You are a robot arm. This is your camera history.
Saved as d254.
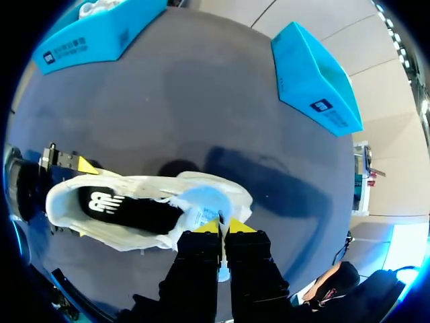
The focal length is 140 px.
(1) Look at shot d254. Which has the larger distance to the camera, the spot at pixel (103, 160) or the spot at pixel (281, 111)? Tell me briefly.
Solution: The spot at pixel (281, 111) is further.
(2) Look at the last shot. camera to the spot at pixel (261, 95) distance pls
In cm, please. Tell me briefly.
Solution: Around 30.1cm.
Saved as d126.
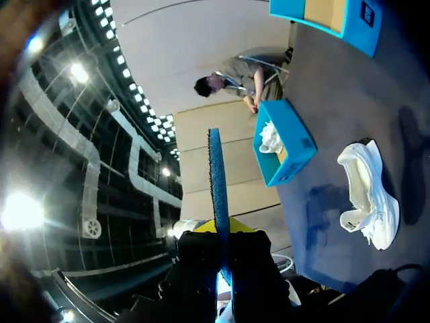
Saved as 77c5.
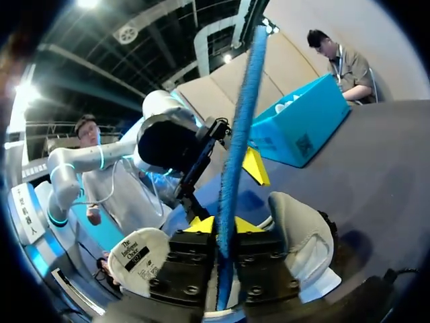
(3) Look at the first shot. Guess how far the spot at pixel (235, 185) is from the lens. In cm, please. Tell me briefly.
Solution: 20.7cm or so.
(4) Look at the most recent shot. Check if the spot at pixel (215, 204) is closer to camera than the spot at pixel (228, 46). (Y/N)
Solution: Y.
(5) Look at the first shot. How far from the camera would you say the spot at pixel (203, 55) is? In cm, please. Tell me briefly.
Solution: 25.2cm.
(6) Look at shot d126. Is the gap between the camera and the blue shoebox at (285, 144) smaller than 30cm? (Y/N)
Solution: N.
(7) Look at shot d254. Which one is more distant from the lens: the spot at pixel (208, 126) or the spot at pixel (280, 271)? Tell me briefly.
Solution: The spot at pixel (280, 271) is farther.
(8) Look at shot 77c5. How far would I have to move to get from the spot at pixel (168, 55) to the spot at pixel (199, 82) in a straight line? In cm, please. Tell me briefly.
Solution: I'd say 352.9cm.
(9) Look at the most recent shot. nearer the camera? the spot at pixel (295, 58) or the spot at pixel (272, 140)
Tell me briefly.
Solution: Should be the spot at pixel (272, 140).
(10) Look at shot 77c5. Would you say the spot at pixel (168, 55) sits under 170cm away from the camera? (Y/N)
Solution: N.
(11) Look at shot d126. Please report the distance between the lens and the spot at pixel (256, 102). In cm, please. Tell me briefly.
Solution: Somewhere near 126.2cm.
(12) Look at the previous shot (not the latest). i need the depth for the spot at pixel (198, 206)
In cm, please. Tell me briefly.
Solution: About 215.4cm from the camera.
